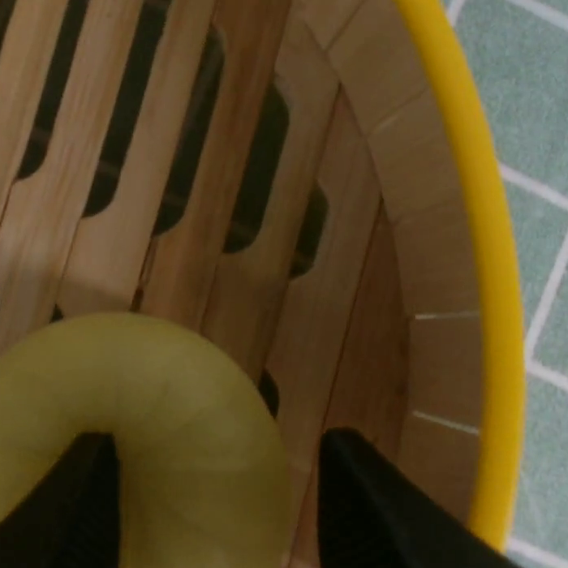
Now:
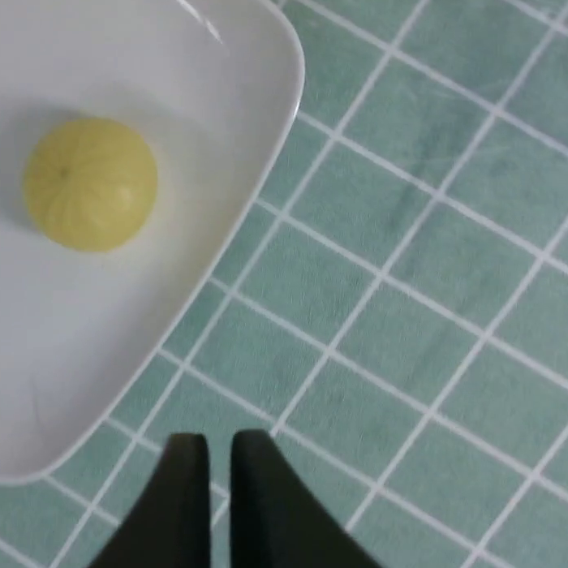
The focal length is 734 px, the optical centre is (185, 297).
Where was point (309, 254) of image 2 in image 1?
out of view
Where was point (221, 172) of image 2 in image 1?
out of view
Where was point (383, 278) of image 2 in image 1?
out of view
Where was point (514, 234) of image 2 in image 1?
out of view
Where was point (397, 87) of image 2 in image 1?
out of view
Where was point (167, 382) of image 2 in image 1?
out of view
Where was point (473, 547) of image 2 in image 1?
out of view
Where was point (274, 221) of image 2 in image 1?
out of view
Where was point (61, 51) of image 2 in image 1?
out of view
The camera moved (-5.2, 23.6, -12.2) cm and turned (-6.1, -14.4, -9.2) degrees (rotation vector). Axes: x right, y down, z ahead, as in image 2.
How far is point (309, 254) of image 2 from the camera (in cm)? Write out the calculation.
In image 1: out of view, so can't triangulate
Depth ≈ 31.8 cm
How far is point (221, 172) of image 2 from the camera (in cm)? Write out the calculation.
In image 1: out of view, so can't triangulate
Depth ≈ 30.8 cm
